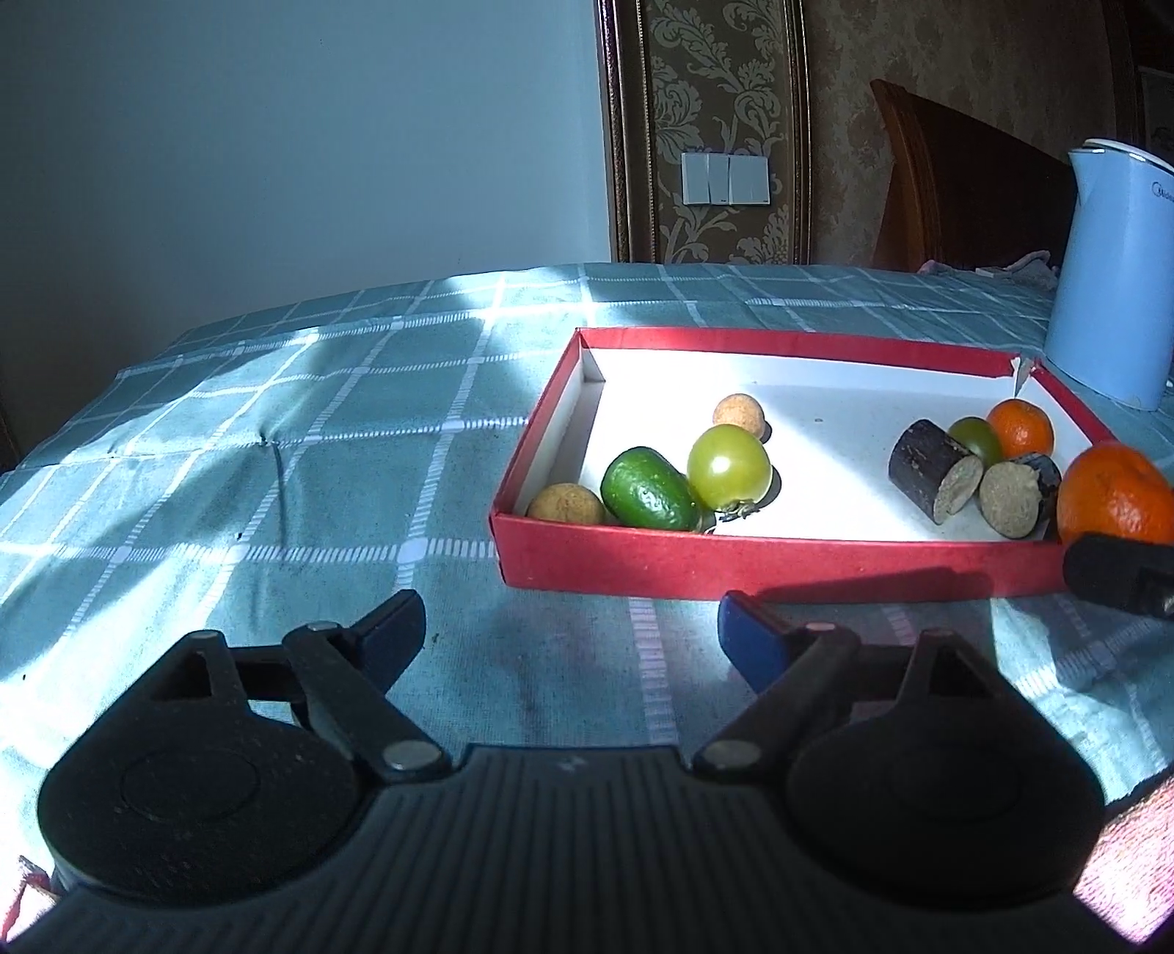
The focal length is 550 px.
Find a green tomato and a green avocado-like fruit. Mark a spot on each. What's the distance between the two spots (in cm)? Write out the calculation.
Green tomato: at (727, 459), depth ≈ 20.6 cm
Green avocado-like fruit: at (646, 492), depth ≈ 19.6 cm
Offset across the image ≈ 3.6 cm
Depth offset = 20.6 - 19.6 = 1.0 cm
Distance = √(offset across the image² + depth offset²) = √(3.6² + 1.0²) = 3.7 cm
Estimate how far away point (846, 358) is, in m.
0.305
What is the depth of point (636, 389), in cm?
32.3
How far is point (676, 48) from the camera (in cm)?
67.2
